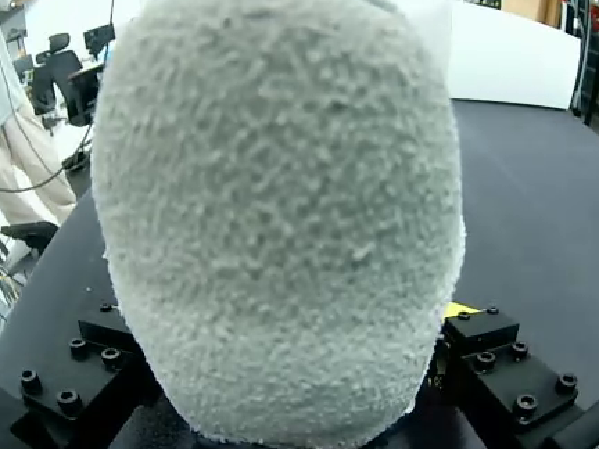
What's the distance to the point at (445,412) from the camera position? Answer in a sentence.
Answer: Its depth is about 88 mm.
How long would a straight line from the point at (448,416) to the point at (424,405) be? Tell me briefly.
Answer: roughly 12 mm
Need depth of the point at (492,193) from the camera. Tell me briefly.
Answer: Around 186 mm.
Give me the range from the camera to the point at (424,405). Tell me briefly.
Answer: 92 mm.
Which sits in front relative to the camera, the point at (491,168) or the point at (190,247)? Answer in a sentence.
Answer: It's the point at (190,247).
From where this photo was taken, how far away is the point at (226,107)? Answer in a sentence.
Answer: It's roughly 38 mm from the lens.
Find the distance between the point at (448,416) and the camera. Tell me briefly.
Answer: 87 mm, roughly.
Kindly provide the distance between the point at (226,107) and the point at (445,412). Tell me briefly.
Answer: About 125 mm.
